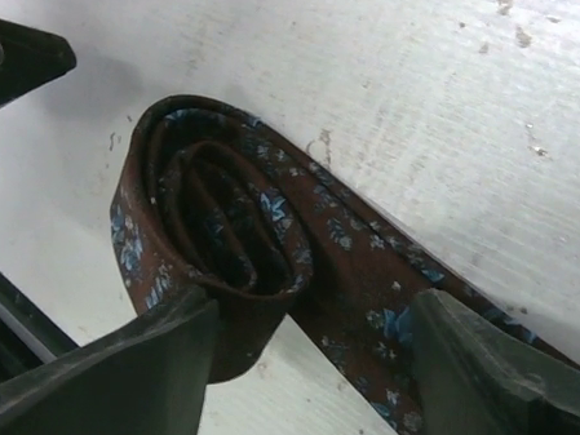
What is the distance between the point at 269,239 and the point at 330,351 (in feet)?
0.146

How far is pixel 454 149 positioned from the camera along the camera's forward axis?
0.169 m

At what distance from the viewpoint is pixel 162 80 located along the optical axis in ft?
0.794

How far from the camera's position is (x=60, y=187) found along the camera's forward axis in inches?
11.53

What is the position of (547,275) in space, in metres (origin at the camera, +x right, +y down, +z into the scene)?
(0.073, 0.017, 0.155)

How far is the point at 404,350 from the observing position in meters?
0.169

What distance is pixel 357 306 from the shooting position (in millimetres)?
179

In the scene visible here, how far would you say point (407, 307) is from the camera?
168 millimetres

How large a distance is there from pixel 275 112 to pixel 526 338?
0.379 feet

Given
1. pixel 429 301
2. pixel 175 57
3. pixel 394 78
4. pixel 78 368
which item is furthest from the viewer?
pixel 175 57

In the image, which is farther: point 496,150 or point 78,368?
point 496,150

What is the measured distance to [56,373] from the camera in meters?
0.087

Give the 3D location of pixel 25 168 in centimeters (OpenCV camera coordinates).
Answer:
(-14.3, -2.6, 31.1)

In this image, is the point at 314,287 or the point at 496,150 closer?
the point at 496,150

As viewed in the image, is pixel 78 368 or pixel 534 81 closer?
pixel 78 368

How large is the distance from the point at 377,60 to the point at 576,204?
0.251ft

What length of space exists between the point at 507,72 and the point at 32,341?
0.293 m

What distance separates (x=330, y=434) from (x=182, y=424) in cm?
10.2

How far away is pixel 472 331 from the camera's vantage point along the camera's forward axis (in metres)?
0.105

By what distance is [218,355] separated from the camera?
164 mm

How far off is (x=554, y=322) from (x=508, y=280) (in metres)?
0.017

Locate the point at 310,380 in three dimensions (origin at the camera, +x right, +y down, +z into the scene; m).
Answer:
(0.008, 0.061, 0.208)

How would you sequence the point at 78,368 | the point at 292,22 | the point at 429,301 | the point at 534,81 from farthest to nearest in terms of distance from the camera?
the point at 292,22
the point at 534,81
the point at 429,301
the point at 78,368
